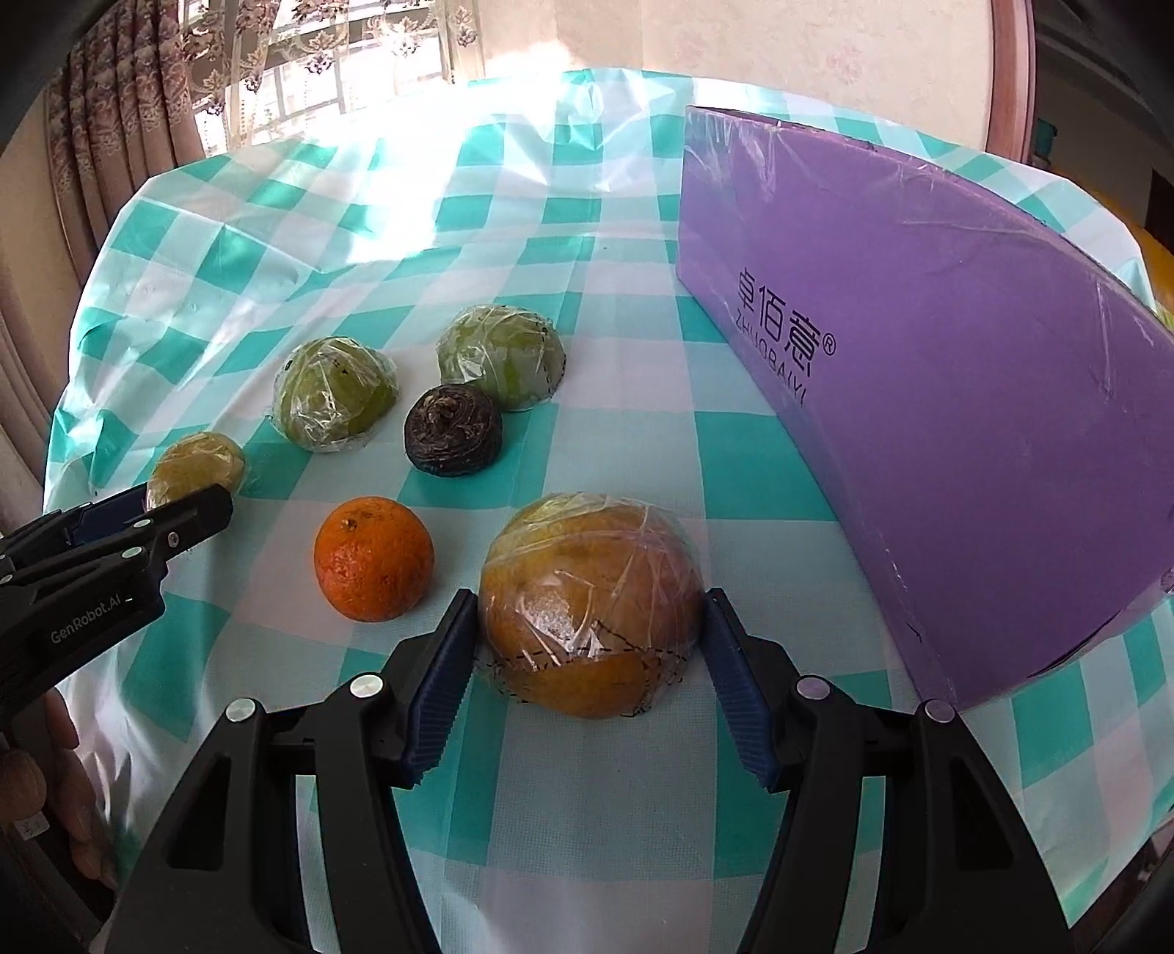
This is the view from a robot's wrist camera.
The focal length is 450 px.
Q: Starting above the wrapped orange-yellow fruit seen at (591, 595), does the gripper need to move left in the image to reach the bare orange seen at (373, 558)? Format: JSON
A: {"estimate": "yes"}
Q: Wiping the photo from its left edge toward its right edge, which gets reached sooner, the bare orange seen at (373, 558) or the wrapped orange-yellow fruit seen at (591, 595)? Format: JSON
A: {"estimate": "the bare orange"}
Q: If this image were projected onto a see-through screen, is the purple box seen at (954, 382) on the left or right for viewers on the projector's side? Format: JSON
A: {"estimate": "right"}
